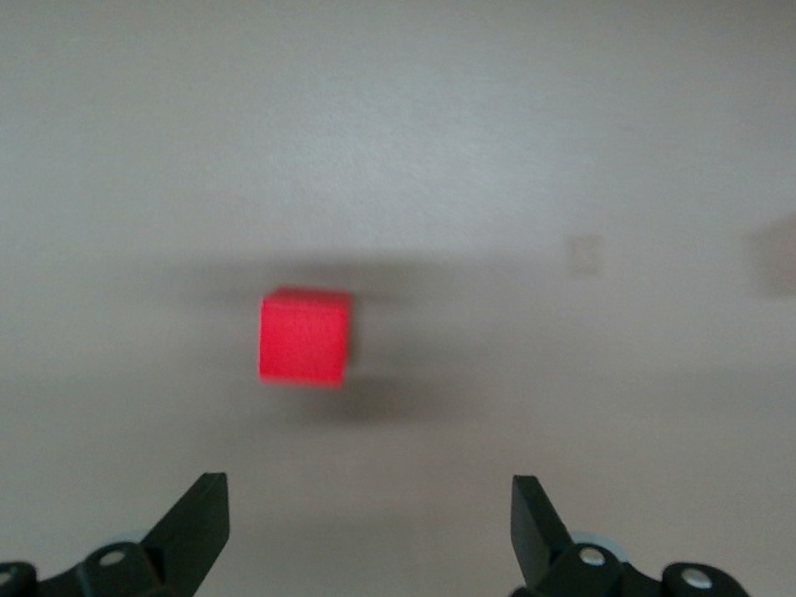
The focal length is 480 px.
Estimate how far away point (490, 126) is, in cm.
31.2
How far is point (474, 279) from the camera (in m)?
0.330
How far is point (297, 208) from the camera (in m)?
0.317
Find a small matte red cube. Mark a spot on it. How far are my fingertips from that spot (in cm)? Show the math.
Where the fingertips would meet: pixel (371, 486), depth ≈ 16.4 cm
Small matte red cube: pixel (302, 320), depth ≈ 28.0 cm
Forward = object depth - fingertip depth = 28.0 - 16.4 = 11.6 cm
Right of the fingertips ≈ -4.7 cm
Down from the fingertips ≈ -5.3 cm
Distance = √(forward² + right² + down²) = √(11.6² + (-4.7)² + (-5.3)²) = 13.6 cm
